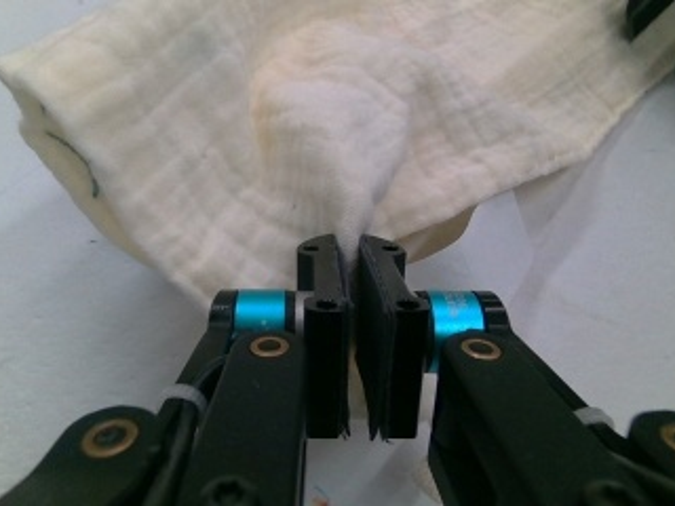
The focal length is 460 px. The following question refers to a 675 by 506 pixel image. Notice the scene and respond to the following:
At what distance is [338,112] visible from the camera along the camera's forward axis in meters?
0.145

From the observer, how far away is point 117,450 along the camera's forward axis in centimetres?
5.2

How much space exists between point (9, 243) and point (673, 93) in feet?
0.923

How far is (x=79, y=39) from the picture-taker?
0.094m

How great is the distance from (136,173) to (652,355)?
0.536ft

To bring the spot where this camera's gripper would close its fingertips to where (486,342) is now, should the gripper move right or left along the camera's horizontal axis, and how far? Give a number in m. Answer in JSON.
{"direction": "right", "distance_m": 0.023}

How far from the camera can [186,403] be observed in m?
0.063

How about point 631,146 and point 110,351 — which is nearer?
point 110,351

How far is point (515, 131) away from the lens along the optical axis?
0.588 feet

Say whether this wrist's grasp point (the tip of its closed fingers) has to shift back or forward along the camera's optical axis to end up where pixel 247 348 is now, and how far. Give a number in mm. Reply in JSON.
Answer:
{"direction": "back", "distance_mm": 44}

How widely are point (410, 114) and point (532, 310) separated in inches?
3.12

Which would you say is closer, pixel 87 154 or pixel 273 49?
pixel 87 154

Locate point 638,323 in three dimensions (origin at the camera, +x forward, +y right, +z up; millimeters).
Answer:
(158, 99, -23)

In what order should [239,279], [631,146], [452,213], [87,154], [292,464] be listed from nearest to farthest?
[292,464]
[87,154]
[239,279]
[452,213]
[631,146]

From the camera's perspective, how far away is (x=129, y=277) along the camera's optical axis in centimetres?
14.5

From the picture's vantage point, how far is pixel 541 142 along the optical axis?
18.2 centimetres

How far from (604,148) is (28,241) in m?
0.223

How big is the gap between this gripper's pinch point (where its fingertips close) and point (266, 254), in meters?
0.025

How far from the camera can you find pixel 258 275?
0.398ft

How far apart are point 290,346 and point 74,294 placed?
0.103 meters

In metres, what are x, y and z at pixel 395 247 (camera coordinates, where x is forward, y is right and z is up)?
(0.102, 0.013, 0.001)

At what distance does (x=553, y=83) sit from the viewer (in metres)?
0.201

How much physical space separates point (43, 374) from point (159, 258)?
6.0 centimetres

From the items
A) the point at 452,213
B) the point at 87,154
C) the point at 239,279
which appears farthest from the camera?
the point at 452,213

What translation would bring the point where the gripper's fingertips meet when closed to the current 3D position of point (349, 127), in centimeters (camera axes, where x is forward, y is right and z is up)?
(2.9, 0.3, 4.6)

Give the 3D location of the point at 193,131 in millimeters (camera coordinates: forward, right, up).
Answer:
(120, -39, 33)

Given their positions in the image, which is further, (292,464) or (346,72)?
(346,72)
